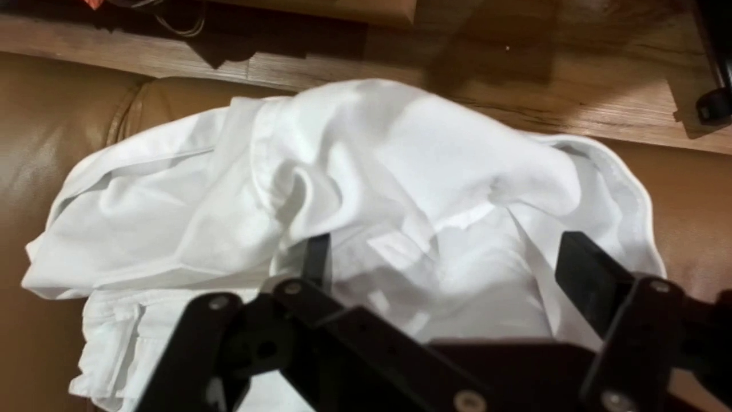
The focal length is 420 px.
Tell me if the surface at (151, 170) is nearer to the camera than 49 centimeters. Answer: Yes
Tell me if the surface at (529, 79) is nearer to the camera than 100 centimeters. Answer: Yes
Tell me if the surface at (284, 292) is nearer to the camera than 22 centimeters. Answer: Yes
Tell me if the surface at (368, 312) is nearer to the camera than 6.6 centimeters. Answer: No
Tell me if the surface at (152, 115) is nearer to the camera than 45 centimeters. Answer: Yes
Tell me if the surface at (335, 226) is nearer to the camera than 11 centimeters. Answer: No
